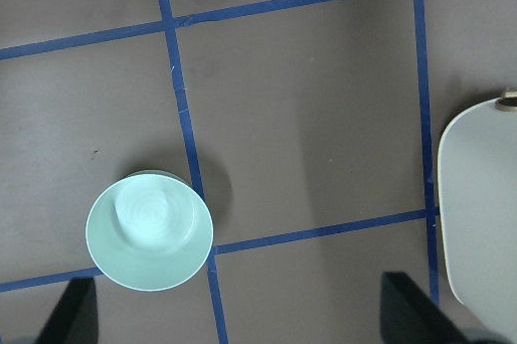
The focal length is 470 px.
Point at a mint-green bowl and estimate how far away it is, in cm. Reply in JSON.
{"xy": [149, 228], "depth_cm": 48.0}
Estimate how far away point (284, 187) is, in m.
0.48
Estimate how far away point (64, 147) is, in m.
0.46
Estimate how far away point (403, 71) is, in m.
0.45
